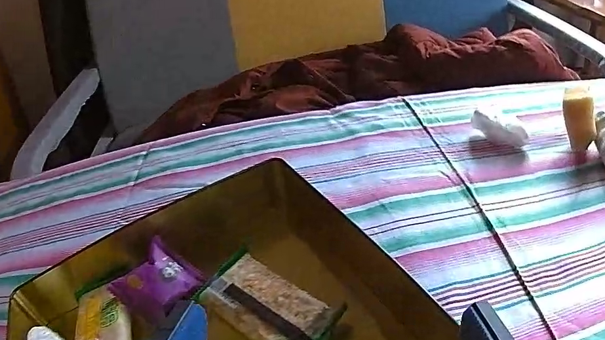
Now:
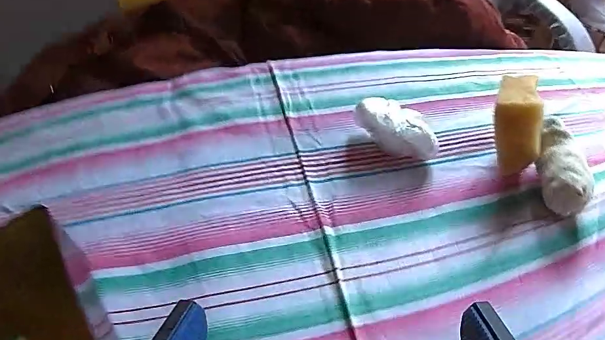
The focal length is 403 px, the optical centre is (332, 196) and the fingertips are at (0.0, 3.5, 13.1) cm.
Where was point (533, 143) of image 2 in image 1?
[591, 127]
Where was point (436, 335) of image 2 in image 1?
[550, 239]
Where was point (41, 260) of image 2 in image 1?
[259, 206]
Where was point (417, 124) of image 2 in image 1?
[516, 123]
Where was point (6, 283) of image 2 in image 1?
[226, 224]
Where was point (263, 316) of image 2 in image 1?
[437, 230]
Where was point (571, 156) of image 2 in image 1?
out of view
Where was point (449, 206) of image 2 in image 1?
[542, 172]
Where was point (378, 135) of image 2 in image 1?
[490, 131]
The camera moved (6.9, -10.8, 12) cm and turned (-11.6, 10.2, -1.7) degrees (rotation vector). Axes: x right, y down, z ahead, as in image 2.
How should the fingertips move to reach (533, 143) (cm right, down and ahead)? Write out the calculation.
In image 1: (591, 127)
Lens distortion: too large to triangulate
Depth ≈ 27.2 cm
Right of the camera ≈ 15.0 cm
Down from the camera ≈ -3.9 cm
Offset = (right, down, depth) − fingertips = (15.0, -3.9, 27.2) − (0.0, 3.5, 13.1) = (15.0, -7.4, 14.1) cm
Between the fingers? no
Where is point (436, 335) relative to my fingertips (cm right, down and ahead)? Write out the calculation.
In image 1: (550, 239)
Lens distortion: large, but it mostly cancels out here
Corrected for the turn = (550, 239) rotated by (11.6, -10.2, 1.7) degrees = (464, 162)
Parallax in y = 162 − 335 = -173 px
Pixels from centre = 162 − 196 = -34 px
Depth = (focal length × move down − pixels from centre × move ahead) / parallax = (403 × (-10.8) − (-34) × 12) / (-173) = (-4352.4 − (-408)) / (-173) = -3944.4 / (-173) = 22.8 cm
Right of the camera ≈ 6.3 cm
Down from the camera ≈ 8.4 cm
Offset = (right, down, depth) − fingertips = (6.3, 8.4, 22.8) − (0.0, 3.5, 13.1) = (6.3, 4.9, 9.7) cm
Between the fingers? no
